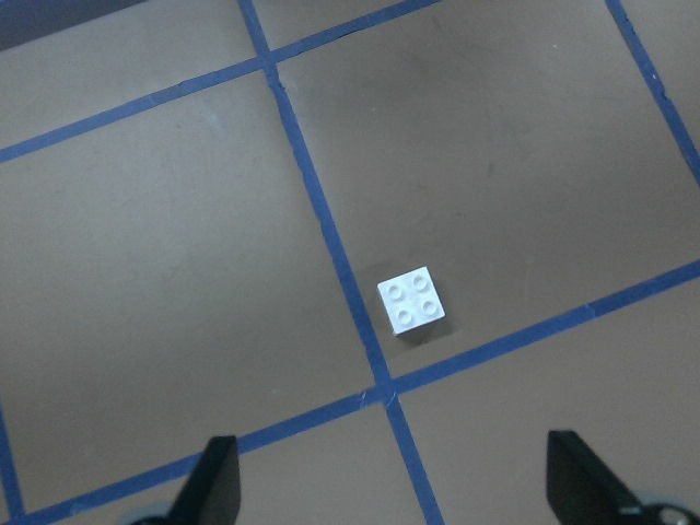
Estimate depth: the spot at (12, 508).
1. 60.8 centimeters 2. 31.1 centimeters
2
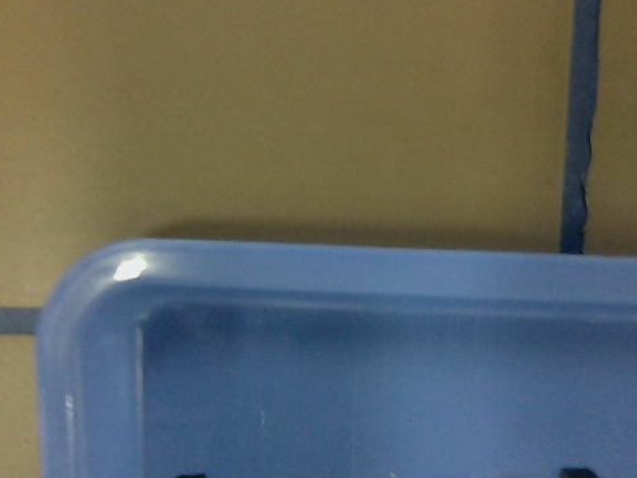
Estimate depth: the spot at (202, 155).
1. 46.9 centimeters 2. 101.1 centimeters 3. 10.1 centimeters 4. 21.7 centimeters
4
